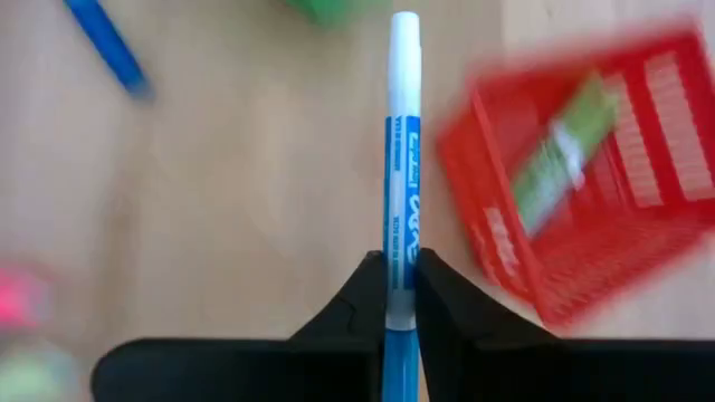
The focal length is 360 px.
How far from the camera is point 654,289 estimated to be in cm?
23.1

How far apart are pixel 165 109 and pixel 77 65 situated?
0.113 feet

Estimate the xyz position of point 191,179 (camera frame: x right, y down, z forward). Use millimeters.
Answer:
(-70, -10, 149)

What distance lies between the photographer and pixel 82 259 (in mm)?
135

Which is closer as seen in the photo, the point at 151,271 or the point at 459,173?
the point at 151,271

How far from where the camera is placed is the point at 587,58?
0.171m

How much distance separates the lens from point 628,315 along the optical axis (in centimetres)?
22.3

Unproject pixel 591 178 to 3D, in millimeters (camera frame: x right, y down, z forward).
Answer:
(140, -15, 216)

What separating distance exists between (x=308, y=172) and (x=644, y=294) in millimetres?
226

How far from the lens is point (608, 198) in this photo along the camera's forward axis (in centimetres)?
21.9

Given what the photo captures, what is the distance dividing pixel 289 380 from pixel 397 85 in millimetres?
87

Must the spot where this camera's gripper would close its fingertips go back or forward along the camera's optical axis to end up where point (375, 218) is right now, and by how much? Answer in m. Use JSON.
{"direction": "forward", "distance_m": 0.065}

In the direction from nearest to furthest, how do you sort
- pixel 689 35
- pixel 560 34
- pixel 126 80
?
pixel 126 80 → pixel 689 35 → pixel 560 34

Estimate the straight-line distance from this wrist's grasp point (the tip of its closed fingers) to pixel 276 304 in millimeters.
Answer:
72

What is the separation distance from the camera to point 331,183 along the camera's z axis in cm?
16.8

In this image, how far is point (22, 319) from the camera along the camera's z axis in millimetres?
129

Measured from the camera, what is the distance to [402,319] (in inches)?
3.53

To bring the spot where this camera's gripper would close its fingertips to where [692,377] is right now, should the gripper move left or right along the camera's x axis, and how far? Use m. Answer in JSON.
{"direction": "right", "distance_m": 0.020}

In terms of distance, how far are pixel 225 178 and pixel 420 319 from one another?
106 millimetres

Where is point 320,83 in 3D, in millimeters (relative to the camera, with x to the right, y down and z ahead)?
(-19, -56, 168)

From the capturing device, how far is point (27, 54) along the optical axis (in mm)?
133

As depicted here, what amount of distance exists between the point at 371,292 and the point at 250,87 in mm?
119

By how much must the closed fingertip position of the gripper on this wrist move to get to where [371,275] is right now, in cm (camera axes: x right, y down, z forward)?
(-0.8, -0.1, -2.5)

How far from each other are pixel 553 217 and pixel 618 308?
0.077 m

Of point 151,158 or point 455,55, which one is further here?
point 455,55

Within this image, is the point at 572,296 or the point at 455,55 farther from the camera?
the point at 455,55

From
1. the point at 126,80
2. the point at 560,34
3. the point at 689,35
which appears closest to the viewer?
the point at 126,80
